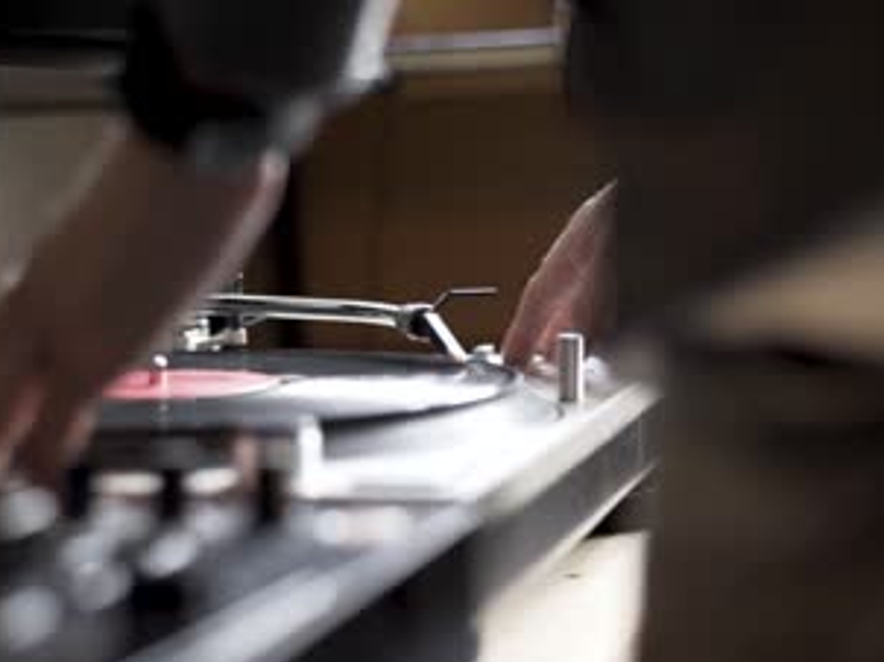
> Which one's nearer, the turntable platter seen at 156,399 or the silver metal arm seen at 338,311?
turntable platter
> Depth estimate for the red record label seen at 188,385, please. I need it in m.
1.286
